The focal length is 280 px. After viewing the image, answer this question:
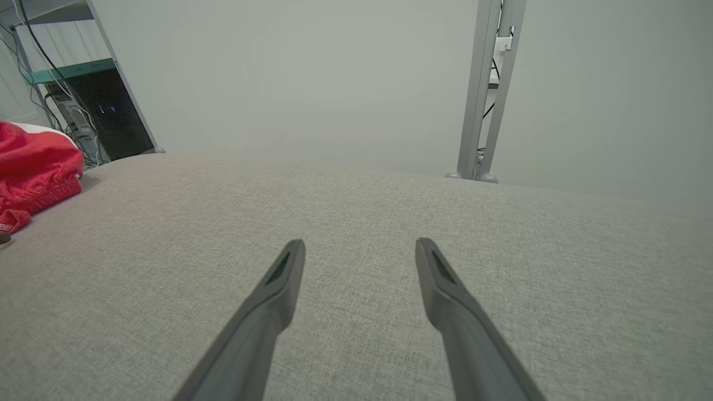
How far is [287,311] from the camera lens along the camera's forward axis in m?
0.08

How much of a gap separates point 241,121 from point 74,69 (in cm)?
115.4

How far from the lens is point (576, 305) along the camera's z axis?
15.6 cm

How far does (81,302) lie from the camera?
18.5 centimetres

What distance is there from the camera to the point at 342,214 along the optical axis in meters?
0.25

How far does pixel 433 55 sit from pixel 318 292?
0.50m

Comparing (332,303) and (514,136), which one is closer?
(332,303)

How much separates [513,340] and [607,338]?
0.165 ft

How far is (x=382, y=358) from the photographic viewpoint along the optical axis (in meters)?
0.14

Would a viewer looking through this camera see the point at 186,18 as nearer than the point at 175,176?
No

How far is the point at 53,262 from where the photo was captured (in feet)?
0.74

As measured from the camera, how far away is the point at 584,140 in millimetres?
481

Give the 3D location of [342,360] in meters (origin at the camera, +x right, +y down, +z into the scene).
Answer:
(-0.007, 0.070, 0.137)

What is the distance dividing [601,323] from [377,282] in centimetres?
12.6

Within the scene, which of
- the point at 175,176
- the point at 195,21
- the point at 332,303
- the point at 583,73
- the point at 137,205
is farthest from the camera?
the point at 195,21

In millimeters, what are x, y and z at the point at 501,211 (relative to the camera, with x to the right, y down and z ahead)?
(132, -9, 250)

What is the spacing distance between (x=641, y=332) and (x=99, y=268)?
1.196 feet

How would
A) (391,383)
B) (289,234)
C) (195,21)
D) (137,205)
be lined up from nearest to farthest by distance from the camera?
(391,383)
(289,234)
(137,205)
(195,21)

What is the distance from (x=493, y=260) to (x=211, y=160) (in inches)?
16.68

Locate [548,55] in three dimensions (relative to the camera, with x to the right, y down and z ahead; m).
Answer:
(0.316, -0.271, 0.439)

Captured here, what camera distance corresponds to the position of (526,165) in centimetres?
54.4

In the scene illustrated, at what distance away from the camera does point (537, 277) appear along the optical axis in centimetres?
17.6

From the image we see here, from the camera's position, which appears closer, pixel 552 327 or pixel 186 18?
pixel 552 327
